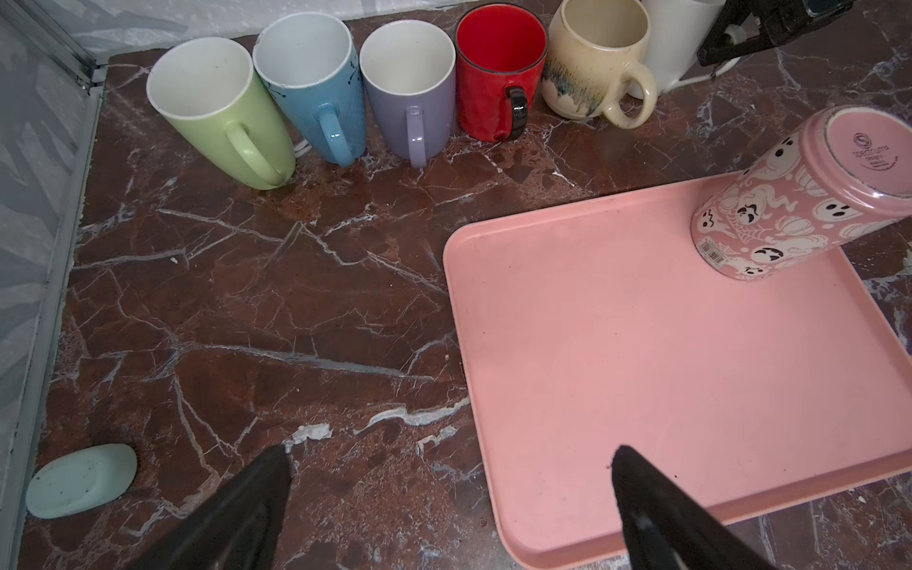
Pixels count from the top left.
Q1. In a horizontally mirrored copy of this shot, the pink ghost-print mug at x=828, y=186 sits on which side of the cream mug at x=600, y=30, right or left?
A1. Left.

Q2. Sorting the cream mug at x=600, y=30 and the pink ghost-print mug at x=828, y=186 by pixel x in descending order, which comes first, the pink ghost-print mug at x=828, y=186 or the cream mug at x=600, y=30?
A2. The pink ghost-print mug.

